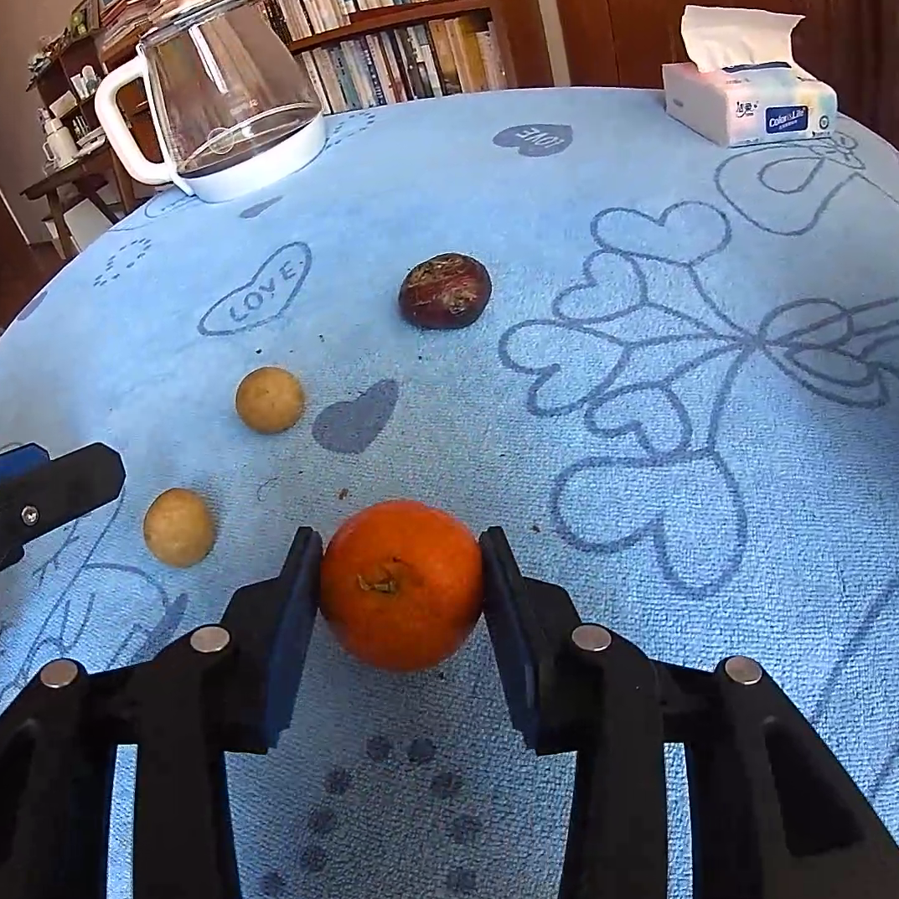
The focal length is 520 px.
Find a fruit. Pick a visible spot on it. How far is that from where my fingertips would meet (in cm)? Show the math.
Where the fingertips would meet: at (400, 555), depth ≈ 12.9 cm
Fruit: at (399, 565), depth ≈ 10.2 cm
Ahead = object depth − fingertip depth = 10.2 − 12.9 = -2.7 cm
Right of the fingertips ≈ 0.0 cm
Down from the fingertips ≈ -0.6 cm
Distance = √(ahead² + right² + down²) = √((-2.7)² + 0.0² + (-0.6)²) = 2.8 cm
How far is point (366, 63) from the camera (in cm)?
114.3
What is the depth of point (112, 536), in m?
0.187
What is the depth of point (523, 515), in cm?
15.0
